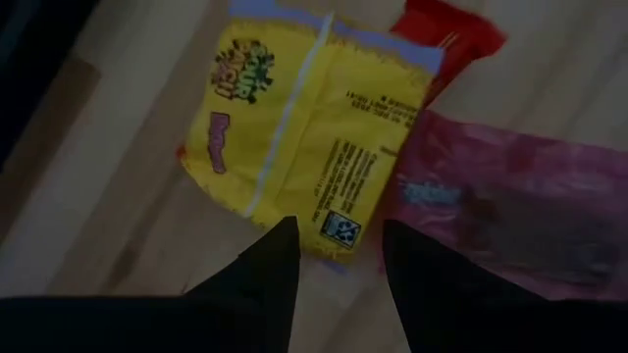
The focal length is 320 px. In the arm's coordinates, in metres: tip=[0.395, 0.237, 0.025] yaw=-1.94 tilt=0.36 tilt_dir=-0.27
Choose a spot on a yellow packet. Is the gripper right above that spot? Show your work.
Yellow packet: at (305, 127)
Spot straight below the gripper: (345, 234)
Gap right in the picture: about -0.013 m
Gap up in the picture: about 0.037 m
Picture right, in the arm's axes = (cos(yaw), sin(yaw)) = (cos(-1.94), sin(-1.94)) = (-0.361, -0.933)
Picture up, in the arm's axes = (-sin(yaw), cos(yaw)) = (0.933, -0.361)
Move = gap right * picture right + gap up * picture up = -0.013 * (-0.361, -0.933) + 0.037 * (0.933, -0.361) = (0.039, -0.001) m
New position = tip + move = (0.395, 0.237) + (0.039, -0.001) = (0.434, 0.236) m
Length of the move = sqrt(0.039^2 + (-0.001)^2) = 0.039 m
Lined up (within 0.02 m)? 0.039 >= 0.02, so no
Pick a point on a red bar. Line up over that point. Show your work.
Red bar: at (446, 39)
Spot straight below the gripper: (345, 234)
Gap right in the picture: about 0.035 m
Gap up in the picture: about 0.067 m
Picture right, in the arm's axes = (cos(yaw), sin(yaw)) = (cos(-1.94), sin(-1.94)) = (-0.361, -0.933)
Picture up, in the arm's axes = (-sin(yaw), cos(yaw)) = (0.933, -0.361)
Move = gap right * picture right + gap up * picture up = 0.035 * (-0.361, -0.933) + 0.067 * (0.933, -0.361) = (0.050, -0.057) m
New position = tip + move = (0.395, 0.237) + (0.050, -0.057) = (0.445, 0.180) m
Length of the move = sqrt(0.050^2 + (-0.057)^2) = 0.076 m
Lined up before the move (within 0.02 m)? 0.076 >= 0.02, so no
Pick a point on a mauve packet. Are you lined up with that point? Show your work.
Mauve packet: at (510, 205)
Spot straight below the gripper: (345, 234)
Gap right in the picture: about 0.066 m
Gap up in the picture: about 0.009 m
Picture right, in the arm's axes = (cos(yaw), sin(yaw)) = (cos(-1.94), sin(-1.94)) = (-0.361, -0.933)
Picture up, in the arm's axes = (-sin(yaw), cos(yaw)) = (0.933, -0.361)
Move = gap right * picture right + gap up * picture up = 0.066 * (-0.361, -0.933) + 0.009 * (0.933, -0.361) = (-0.015, -0.065) m
New position = tip + move = (0.395, 0.237) + (-0.015, -0.065) = (0.380, 0.172) m
Length of the move = sqrt((-0.015)^2 + (-0.065)^2) = 0.067 m
Lined up (within 0.02 m)? 0.067 >= 0.02, so no
